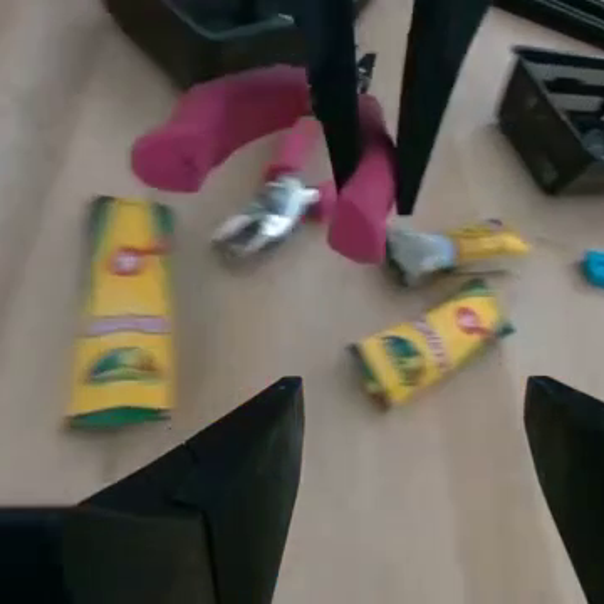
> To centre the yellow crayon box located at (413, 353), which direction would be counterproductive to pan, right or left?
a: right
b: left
b
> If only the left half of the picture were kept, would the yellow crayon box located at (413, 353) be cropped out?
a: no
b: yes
b
